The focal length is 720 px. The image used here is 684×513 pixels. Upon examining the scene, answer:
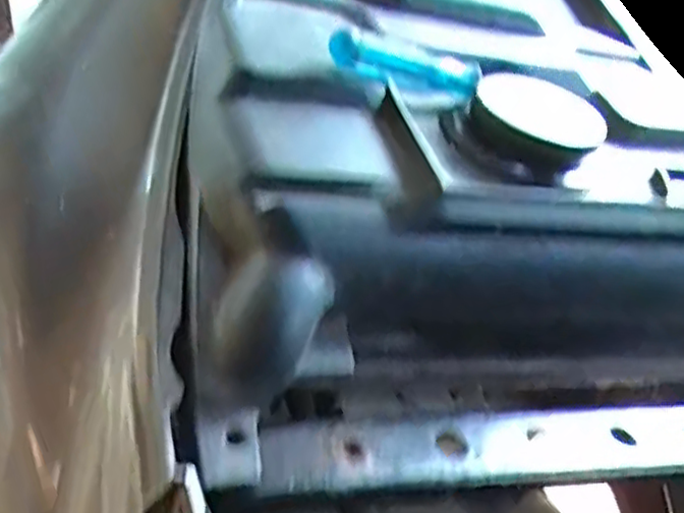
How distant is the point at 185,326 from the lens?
232mm

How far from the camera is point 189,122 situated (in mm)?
277

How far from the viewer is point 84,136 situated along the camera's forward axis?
0.313 meters

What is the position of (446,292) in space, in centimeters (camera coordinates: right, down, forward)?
(3.7, 1.3, 25.7)

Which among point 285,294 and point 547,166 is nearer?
point 285,294

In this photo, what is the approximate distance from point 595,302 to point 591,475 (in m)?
0.067

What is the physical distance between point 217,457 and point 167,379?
0.028 m

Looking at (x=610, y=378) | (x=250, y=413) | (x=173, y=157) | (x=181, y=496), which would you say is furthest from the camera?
(x=610, y=378)

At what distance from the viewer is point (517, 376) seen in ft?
0.962

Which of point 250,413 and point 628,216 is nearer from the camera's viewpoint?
point 250,413

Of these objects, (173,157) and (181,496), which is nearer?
(181,496)

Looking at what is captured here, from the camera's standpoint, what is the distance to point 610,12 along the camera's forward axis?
1.352ft

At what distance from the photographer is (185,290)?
9.45 inches

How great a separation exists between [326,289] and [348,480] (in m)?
0.061

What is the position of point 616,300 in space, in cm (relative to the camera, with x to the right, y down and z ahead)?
(10.8, 1.7, 28.6)

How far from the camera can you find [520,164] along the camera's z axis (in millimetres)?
285

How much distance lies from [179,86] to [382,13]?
10.0 centimetres

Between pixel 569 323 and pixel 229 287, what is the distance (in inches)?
5.34

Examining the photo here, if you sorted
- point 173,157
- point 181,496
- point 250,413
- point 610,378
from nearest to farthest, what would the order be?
point 181,496 < point 250,413 < point 173,157 < point 610,378

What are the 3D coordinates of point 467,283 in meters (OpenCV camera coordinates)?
(0.045, 0.010, 0.258)

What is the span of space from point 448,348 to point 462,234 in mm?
49

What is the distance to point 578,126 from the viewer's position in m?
0.295

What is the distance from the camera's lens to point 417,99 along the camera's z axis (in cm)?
30.1
